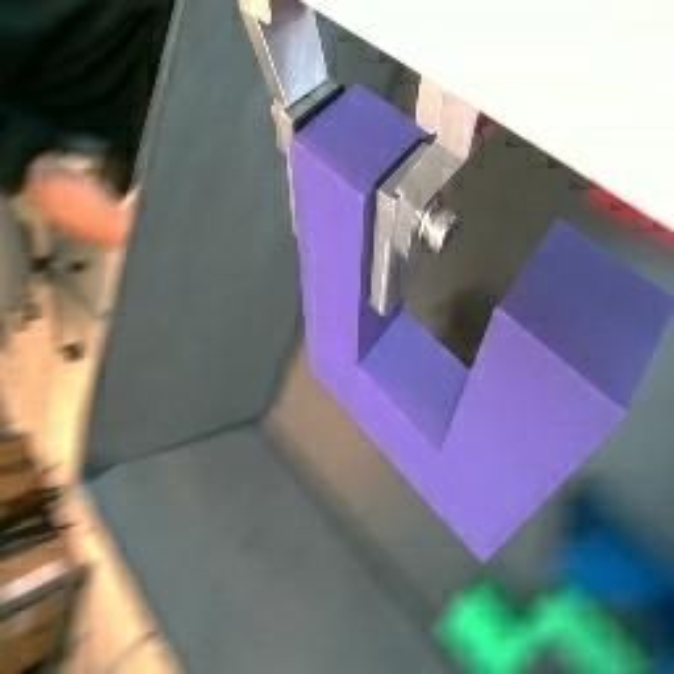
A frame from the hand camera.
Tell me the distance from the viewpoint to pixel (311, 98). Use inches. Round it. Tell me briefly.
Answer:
Roughly 5 inches from the viewpoint.
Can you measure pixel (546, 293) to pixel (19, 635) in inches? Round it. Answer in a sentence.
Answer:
I'd say 93 inches.
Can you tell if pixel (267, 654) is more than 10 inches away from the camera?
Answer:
Yes.
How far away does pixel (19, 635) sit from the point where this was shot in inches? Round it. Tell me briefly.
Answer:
69 inches or so.
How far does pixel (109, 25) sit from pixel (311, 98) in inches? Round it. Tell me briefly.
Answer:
~29 inches
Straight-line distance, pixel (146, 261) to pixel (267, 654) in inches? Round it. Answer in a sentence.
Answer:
My estimate is 13 inches.
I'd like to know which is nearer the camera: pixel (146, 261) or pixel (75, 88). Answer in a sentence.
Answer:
Pixel (146, 261) is closer to the camera.
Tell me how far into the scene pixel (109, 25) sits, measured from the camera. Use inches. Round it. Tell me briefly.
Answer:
About 27 inches.
